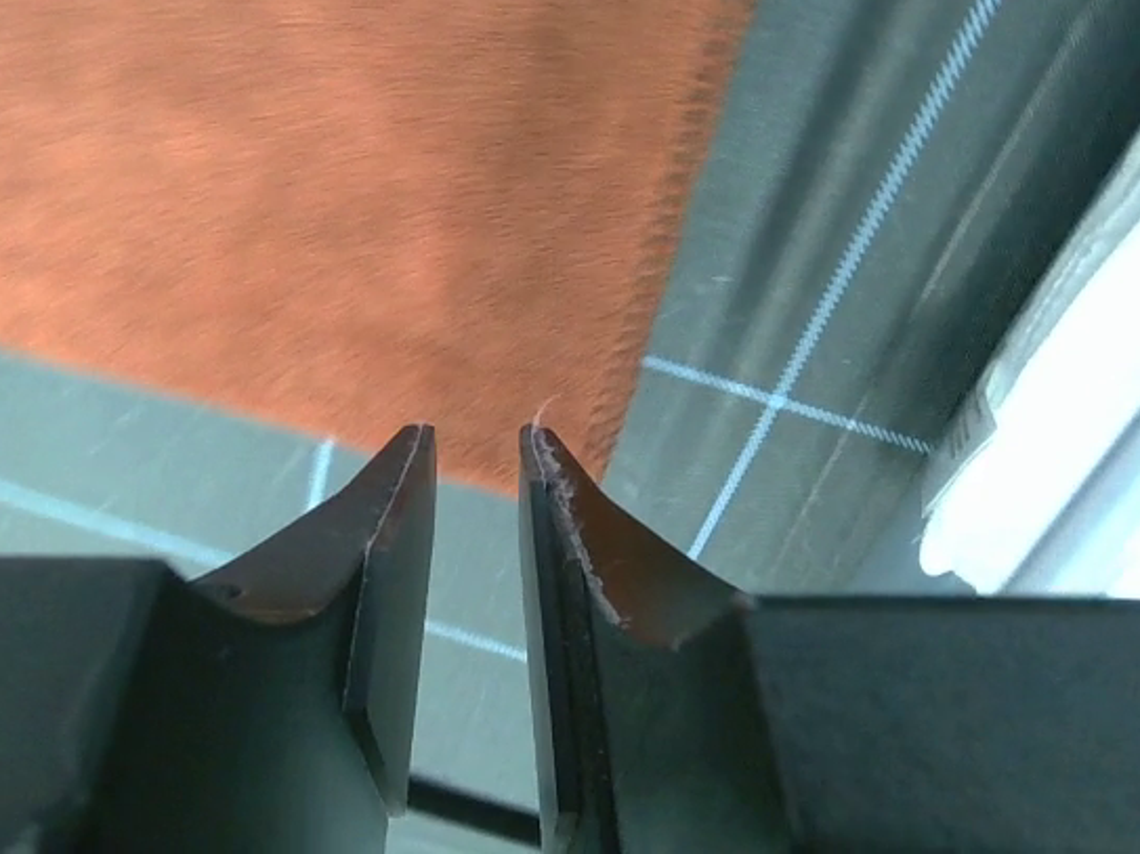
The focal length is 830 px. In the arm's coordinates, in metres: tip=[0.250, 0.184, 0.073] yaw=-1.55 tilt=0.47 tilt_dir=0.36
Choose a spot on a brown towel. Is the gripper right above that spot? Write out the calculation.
Brown towel: pixel (309, 139)
Going straight down, the gripper lands at: (507, 354)
Offset right in the image ≈ -0.043 m
Offset up in the image ≈ 0.047 m
Image right, in the arm's axes = (cos(yaw), sin(yaw)) = (cos(-1.55), sin(-1.55)) = (0.021, -1.000)
Image up, in the arm's axes = (-sin(yaw), cos(yaw)) = (1.000, 0.021)
Move = offset right · image right + offset up · image up = -0.043 · (0.021, -1.000) + 0.047 · (1.000, 0.021) = (0.046, 0.044) m
Goal = tip + move = (0.250, 0.184) + (0.046, 0.044) = (0.296, 0.228) m
Distance to move = √(0.046² + 0.044²) = 0.064 m
Lined up (within 0.02 m)? 0.064 ≥ 0.02, so no
